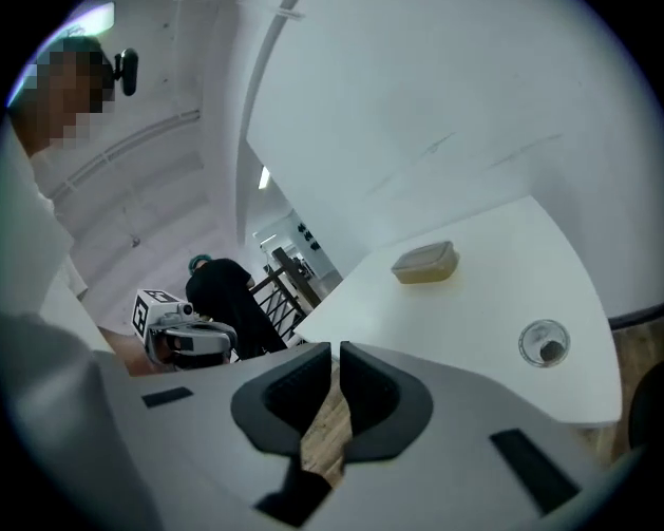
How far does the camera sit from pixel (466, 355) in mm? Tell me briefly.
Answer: I'd estimate 164 millimeters.
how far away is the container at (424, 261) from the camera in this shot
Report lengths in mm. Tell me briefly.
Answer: Roughly 351 millimeters.
